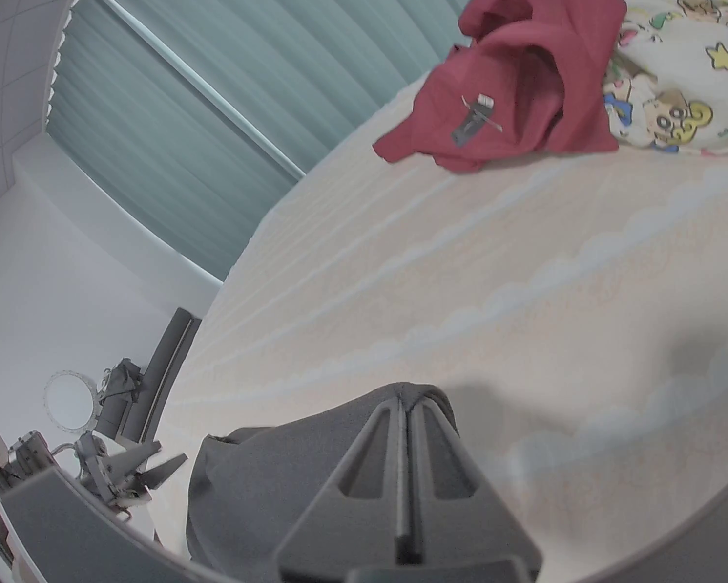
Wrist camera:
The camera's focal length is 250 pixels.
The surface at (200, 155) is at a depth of 1.44 meters.
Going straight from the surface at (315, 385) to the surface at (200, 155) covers 1.92 meters.
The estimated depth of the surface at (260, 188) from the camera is 1.62 meters.
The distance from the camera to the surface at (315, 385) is 0.21 meters.
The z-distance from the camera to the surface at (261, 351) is 0.33 meters.
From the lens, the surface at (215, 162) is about 1.48 meters away.
